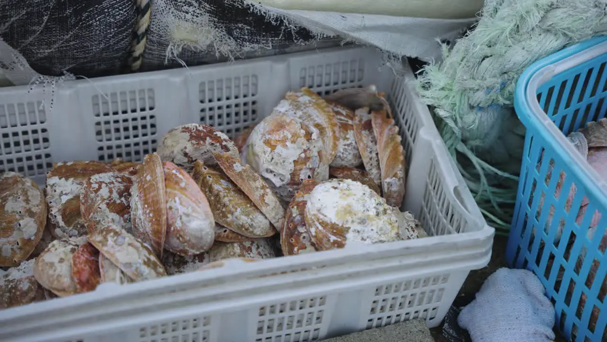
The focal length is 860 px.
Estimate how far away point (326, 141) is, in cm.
117.1
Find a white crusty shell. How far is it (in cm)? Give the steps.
Pixel: (348, 215)
Endpoints: (306, 208), (398, 225)
Apparent size = √((398 − 306)² + (225 − 208)²) = 94 px
True size ≈ 11.1 cm
Depth = focal length × true size ÷ apparent size = 860 × 11.1 ÷ 94 = 101.6 cm
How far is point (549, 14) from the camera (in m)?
1.082
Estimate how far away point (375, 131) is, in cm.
118.2
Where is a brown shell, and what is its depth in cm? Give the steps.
Pixel: (150, 204)
Endpoints: (149, 155), (158, 257)
Apparent size = √((158 − 149)² + (257 − 155)²) = 102 px
True size ≈ 12.0 cm
Depth = focal length × true size ÷ apparent size = 860 × 12.0 ÷ 102 = 101.2 cm
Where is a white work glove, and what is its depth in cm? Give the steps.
Pixel: (510, 309)
Endpoints: (457, 317), (551, 305)
Apparent size = √((551 − 457)² + (317 − 305)²) = 95 px
True size ≈ 11.8 cm
Depth = focal length × true size ÷ apparent size = 860 × 11.8 ÷ 95 = 106.8 cm
